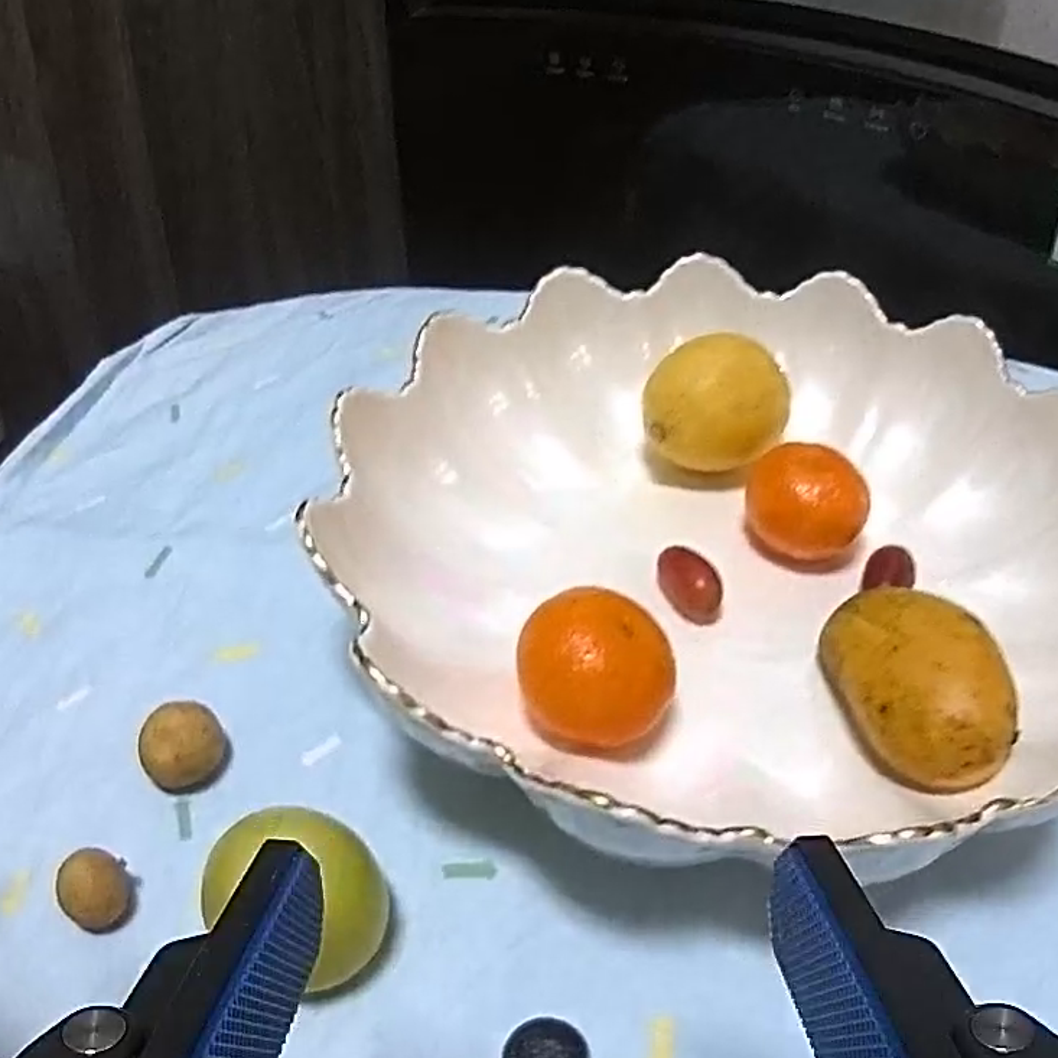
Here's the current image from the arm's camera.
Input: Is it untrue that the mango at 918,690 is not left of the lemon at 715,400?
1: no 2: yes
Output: 1
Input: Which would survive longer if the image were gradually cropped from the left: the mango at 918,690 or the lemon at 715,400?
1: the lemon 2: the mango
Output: 2
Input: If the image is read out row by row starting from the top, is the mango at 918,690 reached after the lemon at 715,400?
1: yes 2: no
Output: 1
